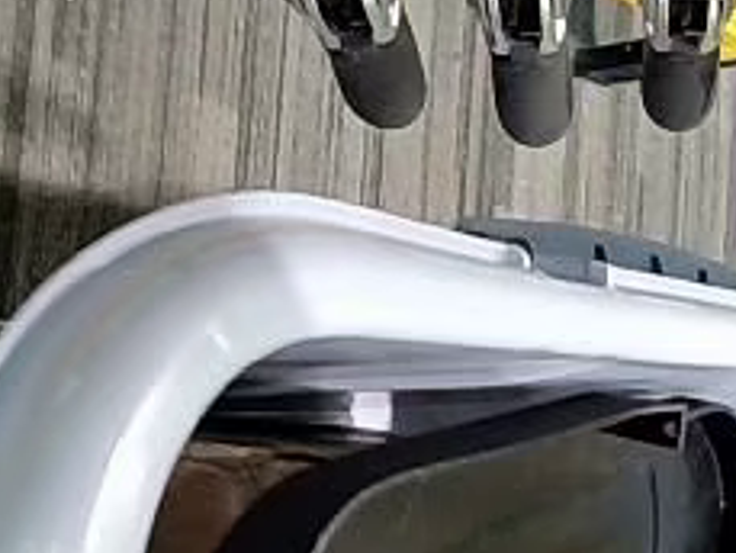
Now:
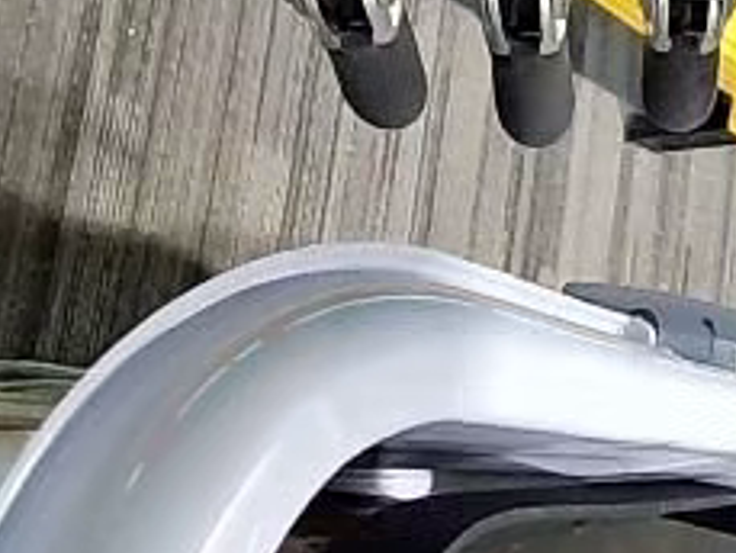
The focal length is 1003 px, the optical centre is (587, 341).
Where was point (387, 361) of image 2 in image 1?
[266, 289]
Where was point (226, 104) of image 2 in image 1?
[170, 61]
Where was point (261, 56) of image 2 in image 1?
[200, 11]
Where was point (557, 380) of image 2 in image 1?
[424, 300]
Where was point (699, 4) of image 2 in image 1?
on the gripper
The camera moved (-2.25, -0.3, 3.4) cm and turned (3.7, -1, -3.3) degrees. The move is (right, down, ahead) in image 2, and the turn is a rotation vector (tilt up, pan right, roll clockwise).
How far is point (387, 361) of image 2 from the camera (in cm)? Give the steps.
Same point in image 1: (266, 289)
Lens distortion: small
Without the rotation = (266, 289) rotated by (-3.7, 1, 3.3) degrees = (287, 336)
Disparity in x = 287 - 387 = -100 px
Pixels from centre = 287 - 587 = -300 px
Depth = (focal length · move right - pixels from centre · move ahead) / disparity = (1003 · (-2.25) - (-300) · 3.4) / (-100) = (-2256.75 - (-1020)) / (-100) = -1236.75 / (-100) = 12.4 cm
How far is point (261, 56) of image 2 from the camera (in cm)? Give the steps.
Same point in image 1: (200, 11)
Lens distortion: small
Without the rotation = (200, 11) rotated by (-3.7, 1, 3.3) degrees = (244, 63)
Disparity in x = 244 - 261 = -17 px
Pixels from centre = 244 - 587 = -343 px
Depth = (focal length · move right - pixels from centre · move ahead) / disparity = (1003 · (-2.25) - (-343) · 3.4) / (-17) = (-2256.75 - (-1166.2)) / (-17) = -1090.55 / (-17) = 64.1 cm
